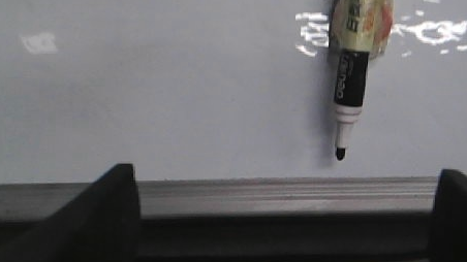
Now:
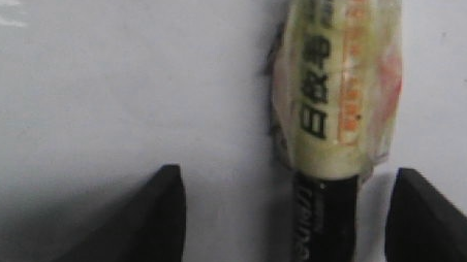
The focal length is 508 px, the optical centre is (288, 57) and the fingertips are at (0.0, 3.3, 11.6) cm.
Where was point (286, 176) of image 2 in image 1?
[336, 56]
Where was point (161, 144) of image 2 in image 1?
[277, 44]
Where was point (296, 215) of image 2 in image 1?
[340, 69]
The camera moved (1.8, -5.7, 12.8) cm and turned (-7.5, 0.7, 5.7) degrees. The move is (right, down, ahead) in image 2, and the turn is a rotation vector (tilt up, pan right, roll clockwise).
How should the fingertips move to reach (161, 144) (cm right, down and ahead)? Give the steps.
Match in image 1: (277, 44)
Lens distortion: small
With the camera's turn undone = (277, 44) rotated by (7.5, -0.7, -5.7) degrees = (266, -22)
Disparity in y = -22 − 144 = -166 px
Pixels from centre = -22 − 57 = -79 px
Depth = (focal length × move down − pixels from centre × move ahead) ÷ disparity = (508 × (-5.7) − (-79) × 12.8) ÷ (-166) = (-2895.6 − (-1011.2)) ÷ (-166) = -1884.4 ÷ (-166) = 11.4 cm
Right of the camera = (x − centre x) × depth ÷ focal length = (161 − 288) × 11.4 ÷ 508 = -2.9 cm
Down from the camera = (y − centre y) × depth ÷ focal length = (144 − 57) × 11.4 ÷ 508 = 2.0 cm
Offset = (right, down, depth) − fingertips = (-2.9, 2.0, 11.4) − (0.0, 3.3, 11.6) = (-2.9, -1.3, -0.2) cm
Is that point where the fingertips would close? maybe
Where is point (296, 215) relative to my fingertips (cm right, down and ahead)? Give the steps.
Match in image 1: (340, 69)
Lens distortion: small
With the camera's turn undone = (340, 69) rotated by (7.5, -0.7, -5.7) degrees = (332, -3)
Disparity in y = -3 − 215 = -218 px
Pixels from centre = -3 − 57 = -60 px
Depth = (focal length × move down − pixels from centre × move ahead) ÷ disparity = (508 × (-5.7) − (-60) × 12.8) ÷ (-218) = (-2895.6 − (-768)) ÷ (-218) = -2127.6 ÷ (-218) = 9.8 cm
Right of the camera = (x − centre x) × depth ÷ focal length = (296 − 288) × 9.8 ÷ 508 = 0.2 cm
Down from the camera = (y − centre y) × depth ÷ focal length = (215 − 57) × 9.8 ÷ 508 = 3.0 cm
Offset = (right, down, depth) − fingertips = (0.2, 3.0, 9.8) − (0.0, 3.3, 11.6) = (0.2, -0.3, -1.8) cm
Is that point where the fingertips would close? yes
